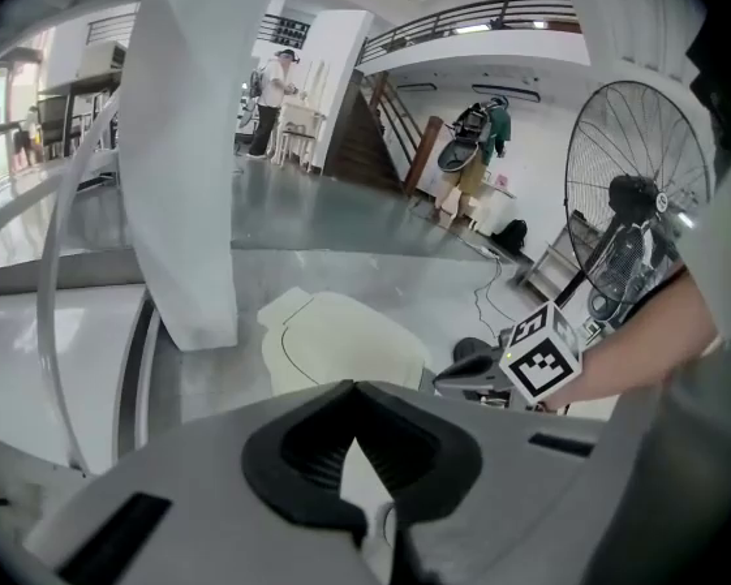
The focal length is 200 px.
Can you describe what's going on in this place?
This is a wide fisheye view of a bright indoor space with white walls, a staircase and a railed upper level. A couple of people stand in the background wearing gear on their backs, while an arm reaches in from the right near a large fan. In the foreground is a gray gripper with black padded tips, above a pale sheet or board on the floor.
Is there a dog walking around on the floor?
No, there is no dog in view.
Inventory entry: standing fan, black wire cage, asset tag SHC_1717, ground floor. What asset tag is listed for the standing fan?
SHC_1717
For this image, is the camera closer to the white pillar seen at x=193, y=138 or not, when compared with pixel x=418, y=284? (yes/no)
Yes.
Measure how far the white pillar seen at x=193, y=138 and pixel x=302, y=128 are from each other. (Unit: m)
Approx. 2.56 m.
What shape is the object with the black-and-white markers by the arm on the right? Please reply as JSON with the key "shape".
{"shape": "cube"}
